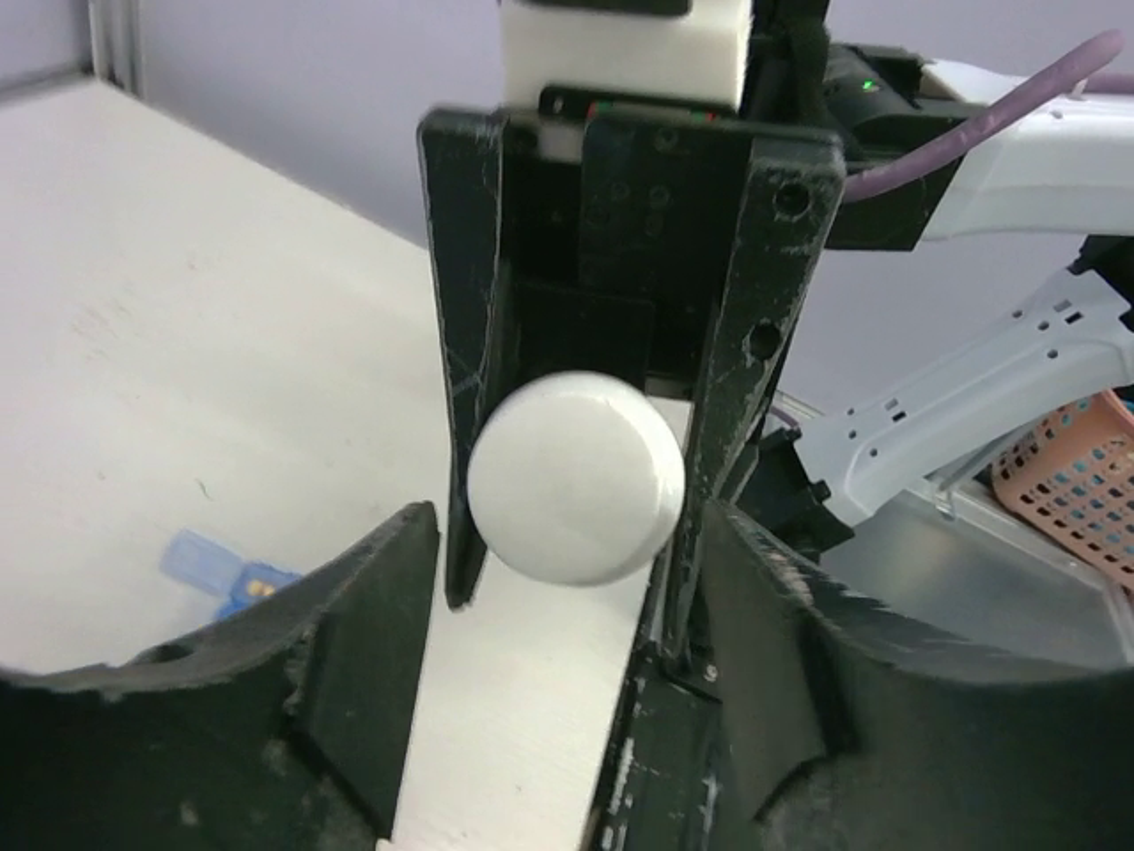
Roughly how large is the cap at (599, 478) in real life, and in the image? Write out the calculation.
Actual span ≈ 4.3 cm
Edge pixels: (466, 478), (684, 478)
Apparent span = 684 − 466 = 218 px
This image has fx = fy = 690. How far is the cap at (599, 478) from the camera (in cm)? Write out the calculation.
Distance from the camera = focal length × actual span / apparent span = 690 × 4.3 / 218 = 13.6 cm
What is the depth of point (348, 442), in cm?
51.9
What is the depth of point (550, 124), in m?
0.171
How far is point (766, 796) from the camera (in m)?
0.093
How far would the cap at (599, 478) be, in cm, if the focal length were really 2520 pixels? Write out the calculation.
Distance from the camera = focal length × actual span / apparent span = 2520 × 4.3 / 218 = 49.7 cm
